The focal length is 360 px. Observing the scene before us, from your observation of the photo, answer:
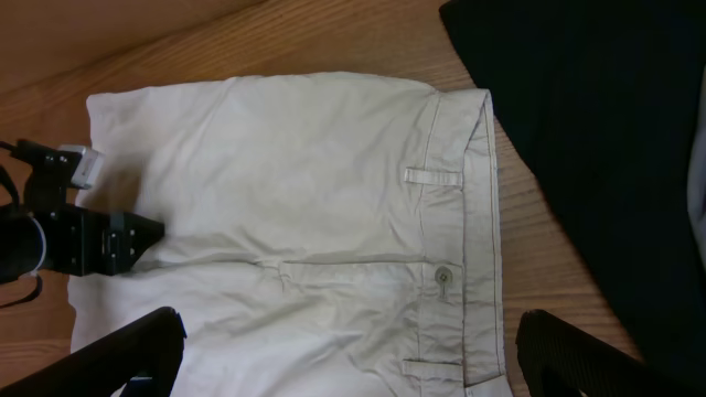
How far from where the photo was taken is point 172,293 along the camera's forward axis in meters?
0.441

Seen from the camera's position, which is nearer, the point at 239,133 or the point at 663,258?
the point at 663,258

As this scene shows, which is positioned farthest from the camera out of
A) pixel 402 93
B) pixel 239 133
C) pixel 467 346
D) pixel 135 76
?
pixel 135 76

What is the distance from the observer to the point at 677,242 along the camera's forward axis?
0.922ft

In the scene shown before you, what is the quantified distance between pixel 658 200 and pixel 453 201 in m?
0.162

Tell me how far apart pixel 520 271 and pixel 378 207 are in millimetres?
148

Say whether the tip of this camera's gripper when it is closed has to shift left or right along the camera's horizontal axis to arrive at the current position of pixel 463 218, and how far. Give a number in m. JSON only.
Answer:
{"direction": "right", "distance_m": 0.112}

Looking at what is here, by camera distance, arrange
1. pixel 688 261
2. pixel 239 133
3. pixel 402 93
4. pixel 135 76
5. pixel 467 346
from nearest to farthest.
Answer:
1. pixel 688 261
2. pixel 467 346
3. pixel 402 93
4. pixel 239 133
5. pixel 135 76

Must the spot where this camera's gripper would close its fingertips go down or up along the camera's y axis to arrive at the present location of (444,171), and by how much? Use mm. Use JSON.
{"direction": "up", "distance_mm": 61}

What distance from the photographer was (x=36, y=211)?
348mm

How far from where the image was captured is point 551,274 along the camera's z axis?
326 millimetres

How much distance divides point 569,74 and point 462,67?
96 millimetres

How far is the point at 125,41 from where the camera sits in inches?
18.78

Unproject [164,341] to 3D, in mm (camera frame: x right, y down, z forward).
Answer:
(-45, 35, 86)

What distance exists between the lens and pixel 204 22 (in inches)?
18.05

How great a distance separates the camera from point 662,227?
0.286 meters

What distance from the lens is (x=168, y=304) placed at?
44.2cm

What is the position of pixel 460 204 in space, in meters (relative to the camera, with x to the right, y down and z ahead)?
(0.109, 0.007, 0.353)

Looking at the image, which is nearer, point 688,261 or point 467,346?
point 688,261

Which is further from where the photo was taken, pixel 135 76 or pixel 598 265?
pixel 135 76

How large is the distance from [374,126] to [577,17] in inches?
8.28

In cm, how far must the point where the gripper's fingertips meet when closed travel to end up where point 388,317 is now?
28.7

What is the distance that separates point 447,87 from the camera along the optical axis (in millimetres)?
365

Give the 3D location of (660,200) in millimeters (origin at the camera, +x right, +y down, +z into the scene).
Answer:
(253, 2, 288)

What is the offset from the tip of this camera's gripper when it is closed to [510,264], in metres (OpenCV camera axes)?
(0.152, 0.029, 0.242)

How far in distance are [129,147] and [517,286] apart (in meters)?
0.500

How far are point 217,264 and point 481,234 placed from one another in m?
0.299
